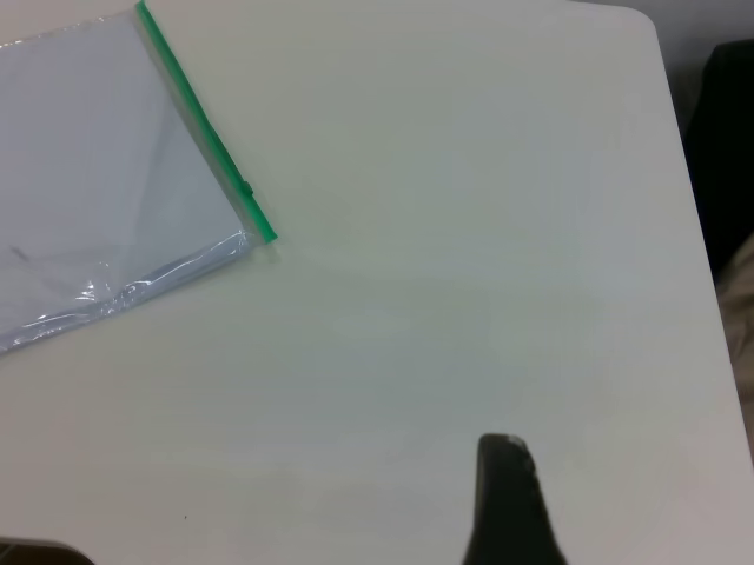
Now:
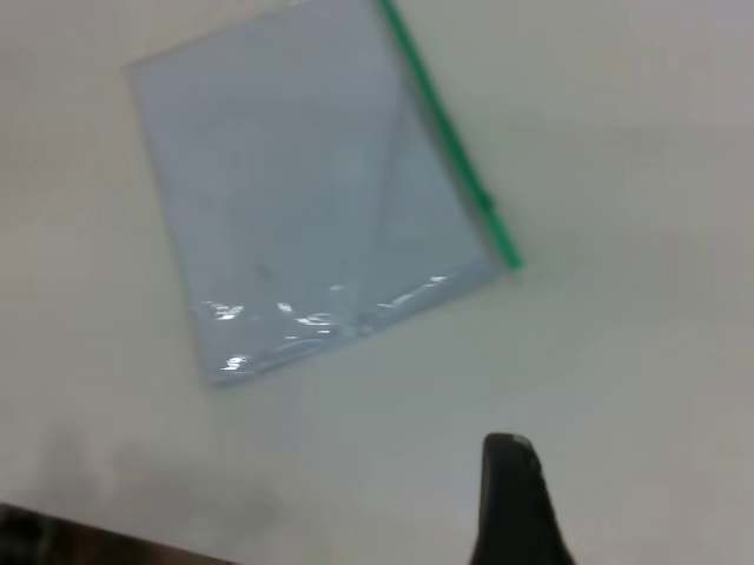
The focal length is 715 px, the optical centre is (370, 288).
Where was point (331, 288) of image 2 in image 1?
[93, 267]
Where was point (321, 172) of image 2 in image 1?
[83, 168]
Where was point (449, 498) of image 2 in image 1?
[211, 442]
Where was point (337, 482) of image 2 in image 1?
[97, 440]
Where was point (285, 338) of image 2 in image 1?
[43, 314]
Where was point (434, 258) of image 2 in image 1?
[195, 239]
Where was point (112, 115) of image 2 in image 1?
out of view
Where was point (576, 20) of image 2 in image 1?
[315, 59]
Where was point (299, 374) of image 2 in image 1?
[58, 346]
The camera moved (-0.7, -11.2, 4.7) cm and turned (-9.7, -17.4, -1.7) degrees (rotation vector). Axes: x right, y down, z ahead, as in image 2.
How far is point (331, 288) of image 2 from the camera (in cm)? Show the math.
In image 1: (93, 267)
Lens distortion: small
Without the rotation = (93, 267) rotated by (9.7, 17.4, 1.7) degrees = (323, 144)
Parallax in y = 144 − 288 = -144 px
Pixels from centre = 144 − 288 = -144 px
Depth = (focal length × move down − pixels from centre × move ahead) / parallax = (715 × (-11.2) − (-144) × 4.7) / (-144) = (-8008 − (-676.8)) / (-144) = -7331.2 / (-144) = 50.9 cm
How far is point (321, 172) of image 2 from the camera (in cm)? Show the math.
In image 1: (83, 168)
Lens distortion: small
Without the rotation = (83, 168) rotated by (9.7, 17.4, 1.7) degrees = (313, 46)
Parallax in y = 46 − 172 = -126 px
Pixels from centre = 46 − 288 = -242 px
Depth = (focal length × move down − pixels from centre × move ahead) / parallax = (715 × (-11.2) − (-242) × 4.7) / (-126) = (-8008 − (-1137.4)) / (-126) = -6870.6 / (-126) = 54.5 cm
